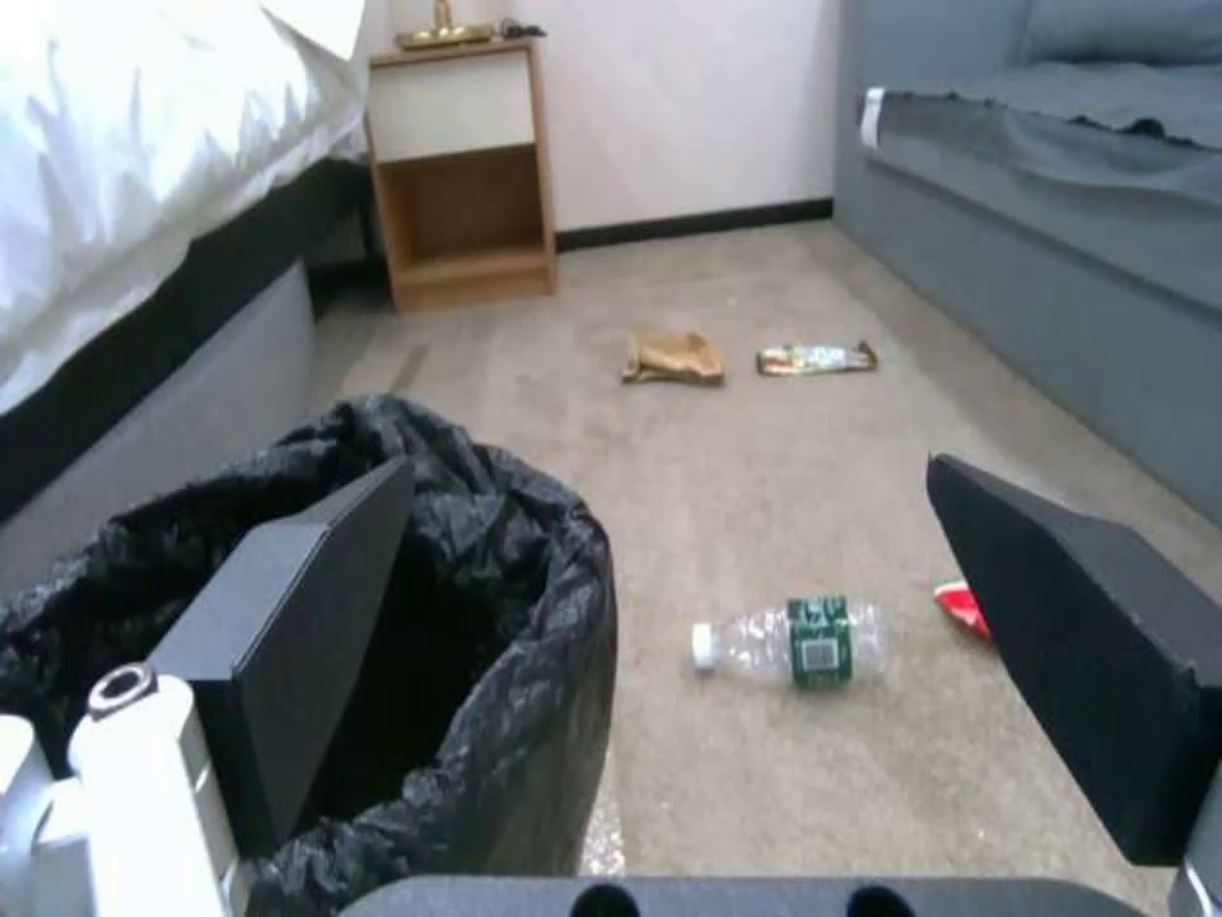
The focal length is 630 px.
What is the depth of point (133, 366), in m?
0.721
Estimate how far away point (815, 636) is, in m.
0.560
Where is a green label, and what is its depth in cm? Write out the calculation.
Position in the image: (821, 641)
Edges: (791, 644), (850, 639)
Size in pixels = √((850 − 791)² + (644 − 639)²) = 59 px
Physical size ≈ 5.2 cm
Depth = focal length × physical size ÷ size in pixels = 630 × 5.2 ÷ 59 = 55.5 cm
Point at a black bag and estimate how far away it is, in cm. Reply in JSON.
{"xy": [456, 625], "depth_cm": 34.9}
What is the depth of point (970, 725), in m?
0.548
